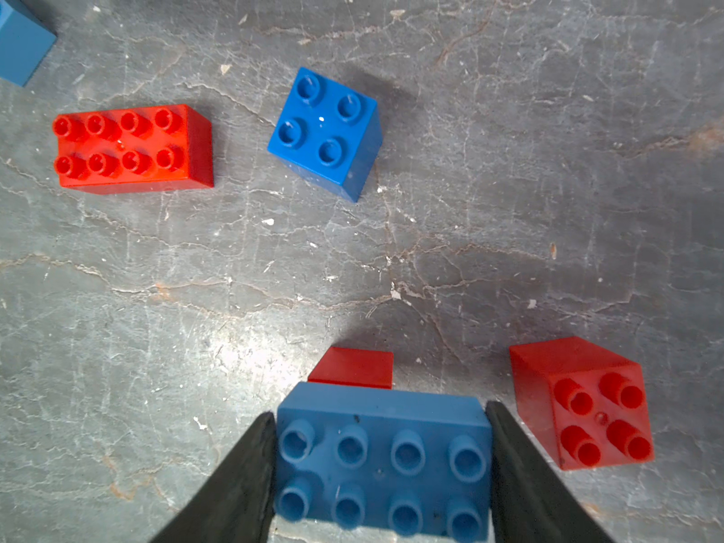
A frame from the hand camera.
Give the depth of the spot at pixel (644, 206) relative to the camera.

5.3 inches

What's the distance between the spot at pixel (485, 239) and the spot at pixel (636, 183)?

2.9 inches

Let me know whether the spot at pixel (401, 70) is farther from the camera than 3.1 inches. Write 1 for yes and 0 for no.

1

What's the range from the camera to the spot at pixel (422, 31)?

5.7 inches

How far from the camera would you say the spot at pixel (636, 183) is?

5.3 inches

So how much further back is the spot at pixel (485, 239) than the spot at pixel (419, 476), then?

2.2 inches

